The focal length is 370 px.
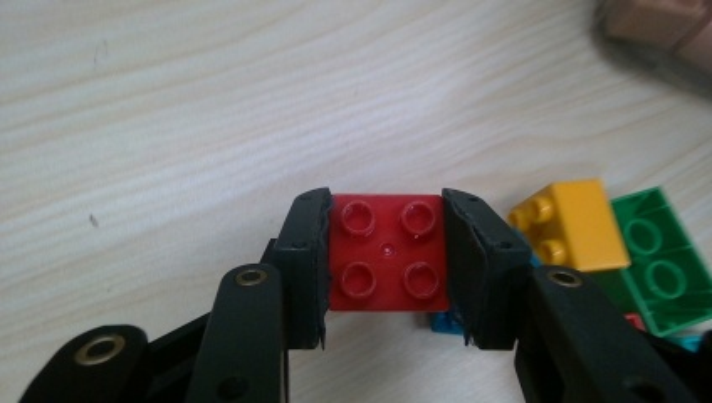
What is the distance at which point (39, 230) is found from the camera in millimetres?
142

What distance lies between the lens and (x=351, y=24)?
7.24 inches

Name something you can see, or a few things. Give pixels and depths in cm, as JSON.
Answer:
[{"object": "red four-stud brick", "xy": [387, 252], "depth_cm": 9.9}]

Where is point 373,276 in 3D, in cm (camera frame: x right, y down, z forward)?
(0.5, 1.9, 9.4)

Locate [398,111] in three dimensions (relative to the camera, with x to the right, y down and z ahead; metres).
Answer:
(0.020, -0.042, 0.169)

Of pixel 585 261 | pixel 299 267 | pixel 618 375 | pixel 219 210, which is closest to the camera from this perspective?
pixel 618 375

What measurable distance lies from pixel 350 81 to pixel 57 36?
0.458ft

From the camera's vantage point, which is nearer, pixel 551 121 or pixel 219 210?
pixel 219 210

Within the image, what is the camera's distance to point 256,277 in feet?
0.242

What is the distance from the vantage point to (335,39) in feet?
0.591

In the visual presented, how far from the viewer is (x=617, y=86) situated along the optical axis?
18.2 cm

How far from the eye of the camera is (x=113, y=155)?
0.504 feet

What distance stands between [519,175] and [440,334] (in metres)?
0.078

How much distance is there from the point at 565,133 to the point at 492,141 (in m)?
0.036

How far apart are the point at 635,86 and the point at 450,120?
10.0 centimetres

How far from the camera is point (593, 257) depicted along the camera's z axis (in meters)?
0.119

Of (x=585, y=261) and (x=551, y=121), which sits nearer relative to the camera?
(x=585, y=261)

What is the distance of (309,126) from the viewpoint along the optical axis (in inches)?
6.45
